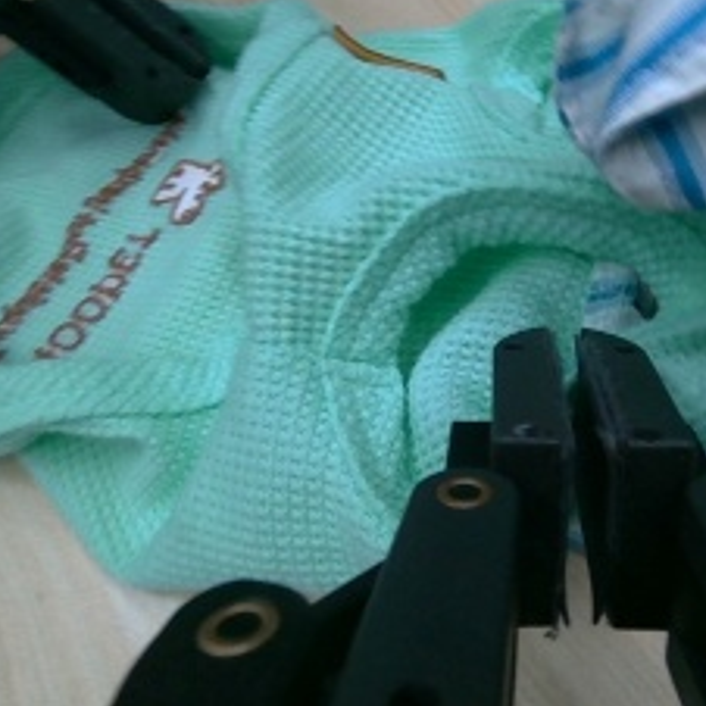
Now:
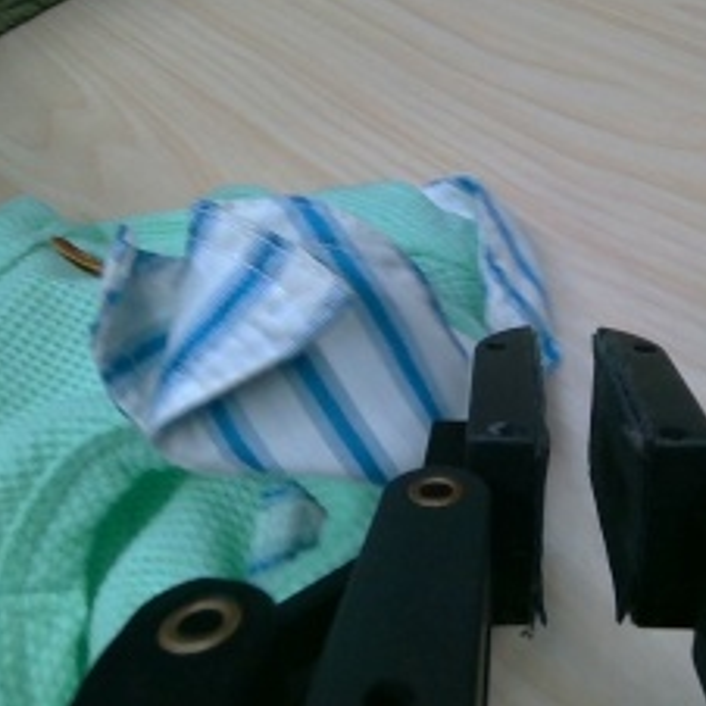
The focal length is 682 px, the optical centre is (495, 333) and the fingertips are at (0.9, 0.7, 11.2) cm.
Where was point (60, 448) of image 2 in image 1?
[402, 209]
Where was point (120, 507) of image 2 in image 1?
[441, 285]
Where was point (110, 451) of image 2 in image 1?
[449, 219]
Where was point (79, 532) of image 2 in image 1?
[405, 305]
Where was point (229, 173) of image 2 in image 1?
out of view
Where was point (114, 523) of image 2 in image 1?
[434, 302]
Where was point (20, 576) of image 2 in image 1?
[347, 342]
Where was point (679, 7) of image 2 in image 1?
out of view
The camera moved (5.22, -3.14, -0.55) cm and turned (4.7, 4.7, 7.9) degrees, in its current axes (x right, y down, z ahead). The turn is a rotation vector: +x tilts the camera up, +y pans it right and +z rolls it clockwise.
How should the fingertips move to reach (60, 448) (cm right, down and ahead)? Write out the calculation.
Match in image 1: (402, 209)
Lens distortion: small
With the camera's turn undone = (402, 209) rotated by (-4.7, -4.7, -7.9) degrees = (333, 282)
Parallax in x = 333 − 60 = 273 px
Pixels from centre = 333 − 495 = -162 px
Depth = (focal length × move right − pixels from centre × move ahead) / parallax = (682 × 5.22 − (-162) × (-0.55)) / 273 = (3560.04 − 89.1) / 273 = 3470.94 / 273 = 12.7 cm
Right of the camera = (x − centre x) × depth / focal length = (60 − 495) × 12.7 / 682 = -8.1 cm
Down from the camera = (y − centre y) × depth / focal length = (448 − 333) × 12.7 / 682 = 2.1 cm
From the fingertips = (right, down, depth) − fingertips = (-8.1, 2.1, 12.7) − (0.9, 0.7, 11.2) = (-9.0, 1.4, 1.5) cm
Between the fingers? no
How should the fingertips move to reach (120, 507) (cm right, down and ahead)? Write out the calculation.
Match in image 1: (441, 285)
Lens distortion: small
With the camera's turn undone = (441, 285) rotated by (-4.7, -4.7, -7.9) degrees = (382, 352)
Parallax in x = 382 − 120 = 262 px
Pixels from centre = 382 − 495 = -113 px
Depth = (focal length × move right − pixels from centre × move ahead) / parallax = (682 × 5.22 − (-113) × (-0.55)) / 262 = (3560.04 − 62.15) / 262 = 3497.89 / 262 = 13.4 cm
Right of the camera = (x − centre x) × depth / focal length = (120 − 495) × 13.4 / 682 = -7.4 cm
Down from the camera = (y − centre y) × depth / focal length = (507 − 333) × 13.4 / 682 = 3.4 cm
From the fingertips = (right, down, depth) − fingertips = (-7.4, 3.4, 13.4) − (0.9, 0.7, 11.2) = (-8.3, 2.7, 2.2) cm
Between the fingers? no
